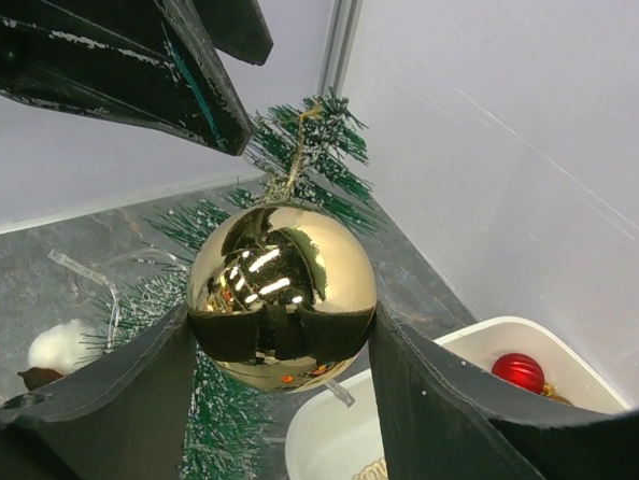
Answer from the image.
Query: A robot reported the gold bauble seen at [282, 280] as the more distant object compared with the gold script sign. Was that report accurate?
(A) no
(B) yes
Result: A
Query: With focus locked on the gold bauble, does the gold script sign sit behind the focus or in front of the focus?
(A) in front of the focus
(B) behind the focus
Result: B
